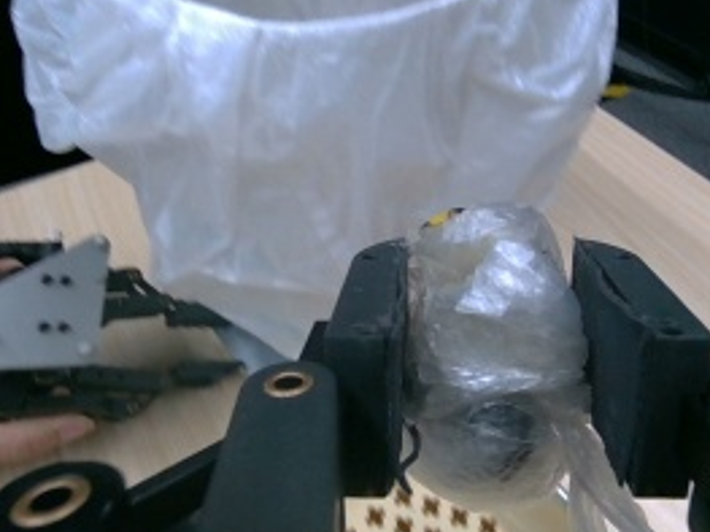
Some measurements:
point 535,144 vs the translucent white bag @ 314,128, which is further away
Point 535,144, I'd say.
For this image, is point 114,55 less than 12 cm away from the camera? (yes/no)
no
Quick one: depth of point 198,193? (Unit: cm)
I'd say 24.9 cm.
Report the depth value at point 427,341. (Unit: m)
Somewhere near 0.092 m.
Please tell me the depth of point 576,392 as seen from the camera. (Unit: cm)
Depth: 8.9 cm.
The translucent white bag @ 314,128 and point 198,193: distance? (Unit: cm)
Roughly 6.8 cm in a straight line.
